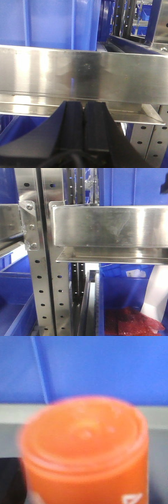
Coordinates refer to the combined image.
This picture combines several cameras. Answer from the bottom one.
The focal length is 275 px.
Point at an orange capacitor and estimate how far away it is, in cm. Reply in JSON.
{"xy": [86, 463], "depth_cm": 8.2}
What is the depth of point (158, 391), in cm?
23.6
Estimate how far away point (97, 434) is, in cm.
9.4
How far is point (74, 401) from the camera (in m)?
0.113
